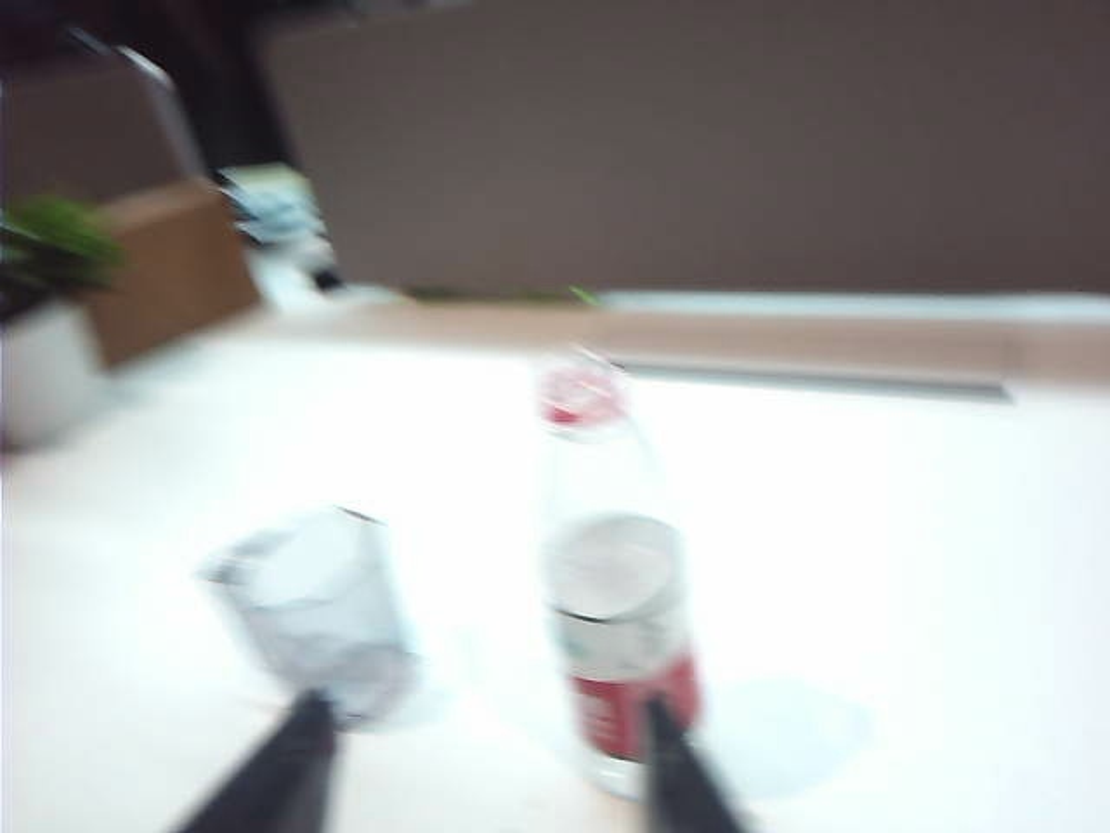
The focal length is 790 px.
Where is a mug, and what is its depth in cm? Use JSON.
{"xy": [321, 608], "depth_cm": 39.7}
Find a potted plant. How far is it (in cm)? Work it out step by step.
Location: (52, 332)
Opposite edges: (60, 198), (60, 429)
Size in the image = 429 - 198 = 231 px
Physical size: about 25.0 cm
Distance from the camera = focal length * physical size / size in the image = 790 * 25.0 / 231 = 85.5 cm
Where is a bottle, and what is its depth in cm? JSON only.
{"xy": [609, 590], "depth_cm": 30.4}
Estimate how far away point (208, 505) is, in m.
0.693
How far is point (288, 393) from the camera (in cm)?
86.1
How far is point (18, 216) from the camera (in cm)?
83.7
